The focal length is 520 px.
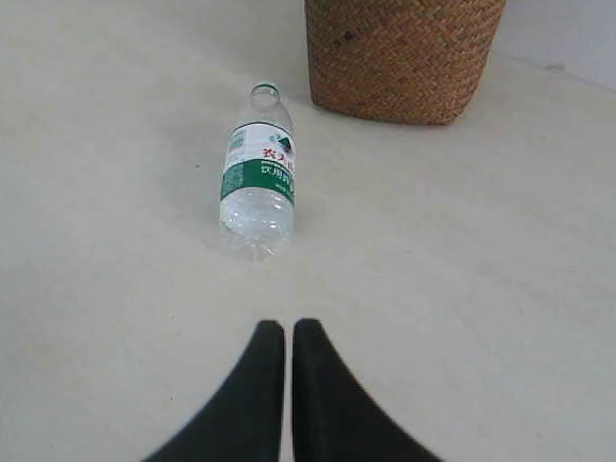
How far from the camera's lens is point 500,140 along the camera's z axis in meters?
0.551

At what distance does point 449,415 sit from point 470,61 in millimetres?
333

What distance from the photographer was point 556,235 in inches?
18.28

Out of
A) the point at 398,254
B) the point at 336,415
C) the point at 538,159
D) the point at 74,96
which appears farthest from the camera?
the point at 74,96

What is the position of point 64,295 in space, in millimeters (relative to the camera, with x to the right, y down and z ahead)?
(-201, 53, 433)

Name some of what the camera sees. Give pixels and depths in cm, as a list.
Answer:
- basket (403, 47): 49.2 cm
- bottle (258, 171): 41.4 cm

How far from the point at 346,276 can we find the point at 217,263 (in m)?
0.111

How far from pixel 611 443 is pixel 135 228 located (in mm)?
401

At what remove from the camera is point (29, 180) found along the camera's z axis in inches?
20.78

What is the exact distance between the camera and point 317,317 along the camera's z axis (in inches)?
16.30

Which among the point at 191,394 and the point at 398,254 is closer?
the point at 191,394

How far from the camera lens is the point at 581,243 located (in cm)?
45.7

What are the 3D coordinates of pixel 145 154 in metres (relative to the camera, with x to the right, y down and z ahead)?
(-0.171, -0.081, 0.551)

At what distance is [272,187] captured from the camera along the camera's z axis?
41.2 cm

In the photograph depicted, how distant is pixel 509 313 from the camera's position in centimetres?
41.3

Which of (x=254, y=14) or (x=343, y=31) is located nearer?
(x=343, y=31)

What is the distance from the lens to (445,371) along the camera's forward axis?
38.3 cm

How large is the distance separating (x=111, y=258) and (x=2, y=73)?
0.377 meters
